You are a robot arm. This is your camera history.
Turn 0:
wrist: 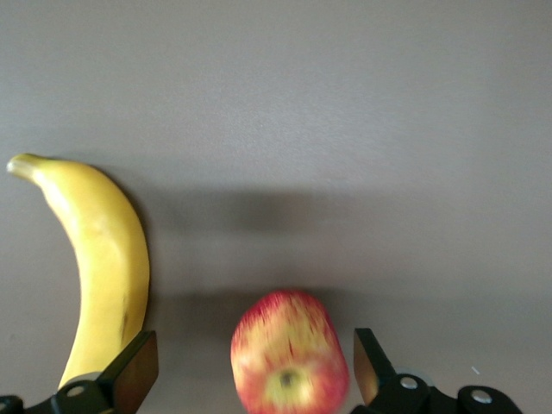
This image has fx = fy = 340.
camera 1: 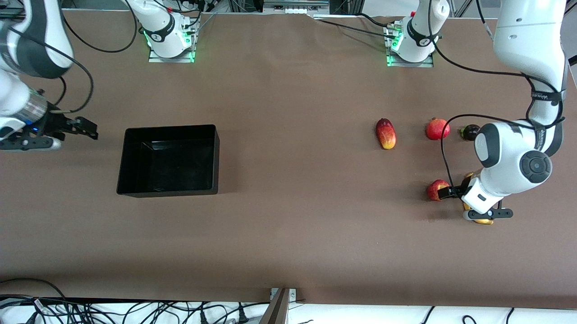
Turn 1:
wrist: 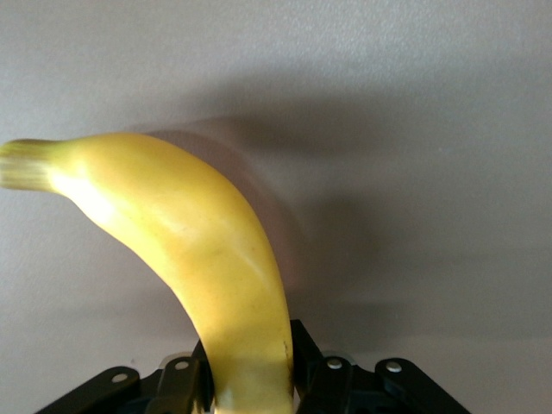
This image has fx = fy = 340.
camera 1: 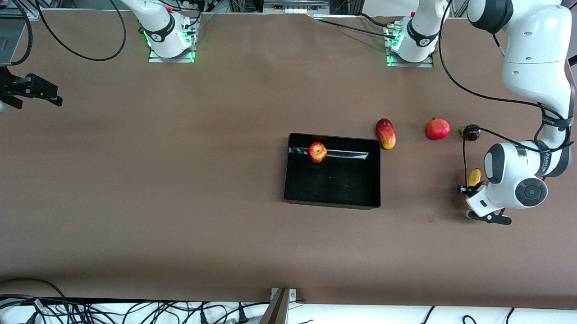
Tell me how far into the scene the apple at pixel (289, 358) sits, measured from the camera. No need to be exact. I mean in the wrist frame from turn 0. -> 180 mm
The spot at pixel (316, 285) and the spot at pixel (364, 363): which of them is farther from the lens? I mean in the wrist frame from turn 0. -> the spot at pixel (316, 285)
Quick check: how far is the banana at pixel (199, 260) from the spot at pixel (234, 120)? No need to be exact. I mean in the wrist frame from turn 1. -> 57 mm
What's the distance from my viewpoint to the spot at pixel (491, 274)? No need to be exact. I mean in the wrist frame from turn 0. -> 233 mm
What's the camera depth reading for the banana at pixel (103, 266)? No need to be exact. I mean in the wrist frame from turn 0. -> 202 mm
